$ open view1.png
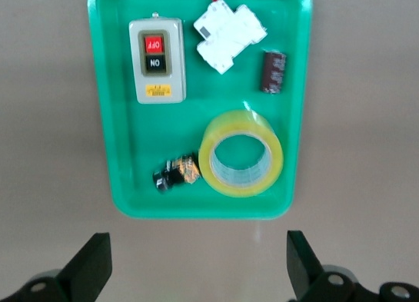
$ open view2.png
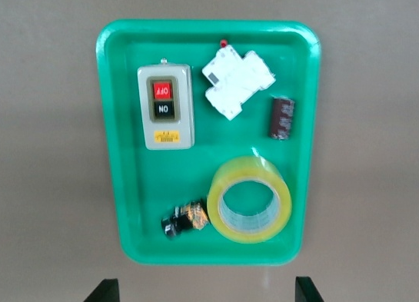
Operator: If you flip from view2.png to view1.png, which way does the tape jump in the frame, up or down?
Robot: up
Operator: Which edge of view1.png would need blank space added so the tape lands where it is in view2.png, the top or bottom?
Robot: top
